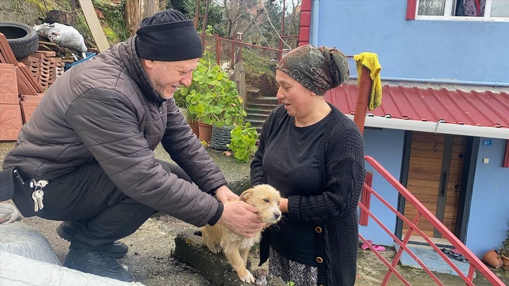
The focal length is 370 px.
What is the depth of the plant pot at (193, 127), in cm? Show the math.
Edge pixels: (188, 119), (198, 137)
Real span ≈ 40.3 cm
Span in pixels = √((198 - 188)² + (137 - 119)²) = 21 px
Depth = focal length × real span / span in pixels = 370 × 40.3 / 21 = 710.0 cm
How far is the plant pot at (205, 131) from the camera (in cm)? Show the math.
Edge pixels: (205, 123), (205, 141)
Real span ≈ 34.1 cm
Span in pixels = 141 - 123 = 18 px
Depth = focal length × real span / span in pixels = 370 × 34.1 / 18 = 700.9 cm
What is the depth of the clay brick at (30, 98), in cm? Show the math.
Edge pixels: (20, 98), (43, 96)
Real span ≈ 34.8 cm
Span in pixels = √((43 - 20)² + (98 - 96)²) = 23 px
Depth = focal length × real span / span in pixels = 370 × 34.8 / 23 = 559.8 cm
